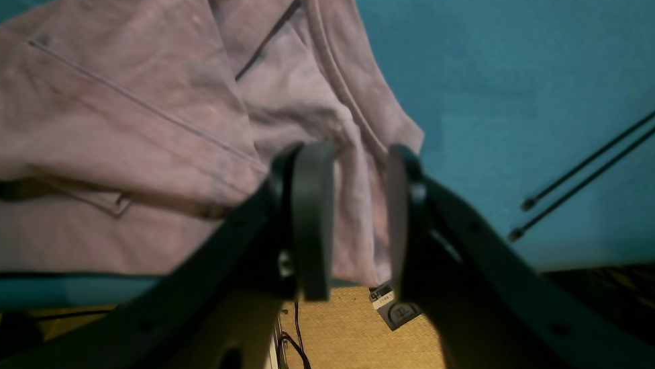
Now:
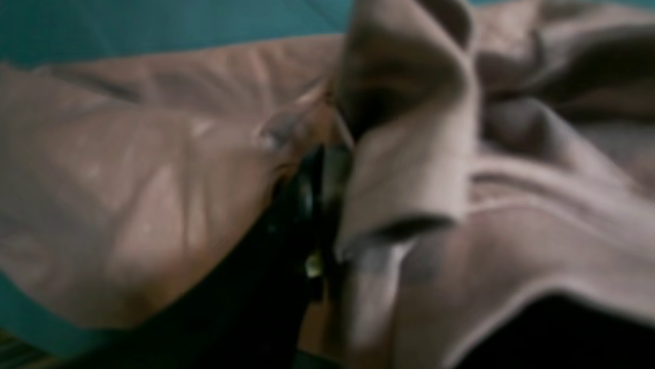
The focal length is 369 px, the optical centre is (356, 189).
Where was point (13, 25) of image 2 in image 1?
out of view
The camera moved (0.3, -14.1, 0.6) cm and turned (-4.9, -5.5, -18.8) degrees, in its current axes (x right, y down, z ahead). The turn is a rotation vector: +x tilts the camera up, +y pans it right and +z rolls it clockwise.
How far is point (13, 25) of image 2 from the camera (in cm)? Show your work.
In image 1: out of view, so can't triangulate
Depth ≈ 26.8 cm
